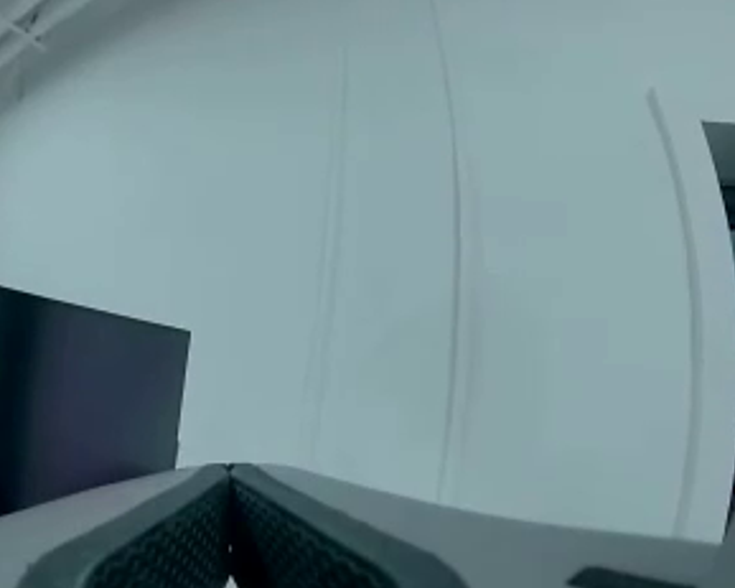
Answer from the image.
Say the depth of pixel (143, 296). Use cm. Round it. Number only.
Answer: 110
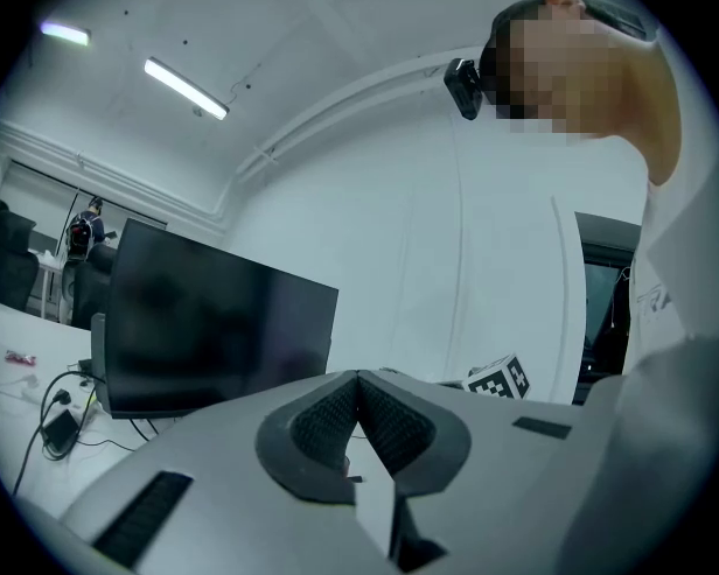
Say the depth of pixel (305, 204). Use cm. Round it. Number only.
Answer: 164
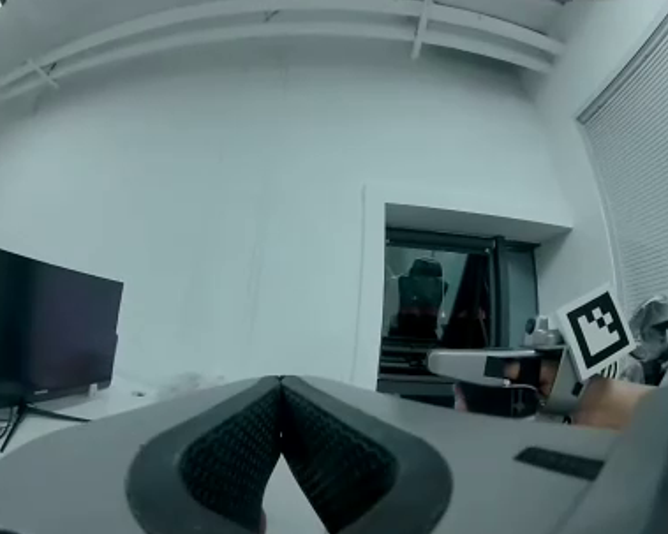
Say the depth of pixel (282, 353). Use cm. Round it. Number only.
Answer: 114
